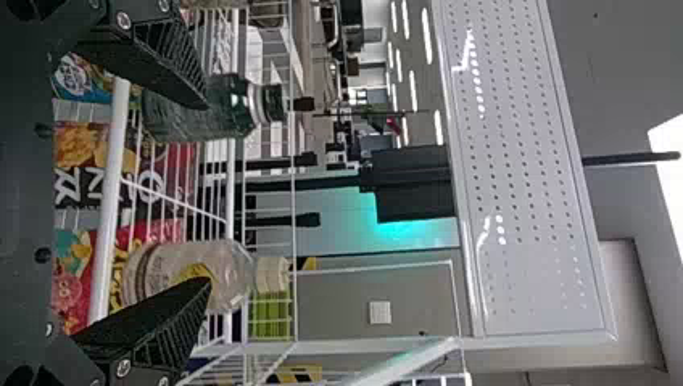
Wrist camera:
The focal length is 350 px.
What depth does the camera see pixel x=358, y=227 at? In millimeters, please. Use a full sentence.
The distance between the lens and pixel x=358, y=227 is 2225 mm.

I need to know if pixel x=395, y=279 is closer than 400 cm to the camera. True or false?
True

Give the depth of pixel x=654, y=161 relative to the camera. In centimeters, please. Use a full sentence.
From the lens, pixel x=654, y=161 is about 140.7 cm away.

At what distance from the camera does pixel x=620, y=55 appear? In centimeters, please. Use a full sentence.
Looking through the camera, pixel x=620, y=55 is about 208.3 cm away.

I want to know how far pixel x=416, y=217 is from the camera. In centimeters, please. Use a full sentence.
Looking through the camera, pixel x=416, y=217 is about 157.2 cm away.

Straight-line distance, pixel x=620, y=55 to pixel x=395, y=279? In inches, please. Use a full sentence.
The distance from pixel x=620, y=55 to pixel x=395, y=279 is 75.2 in.

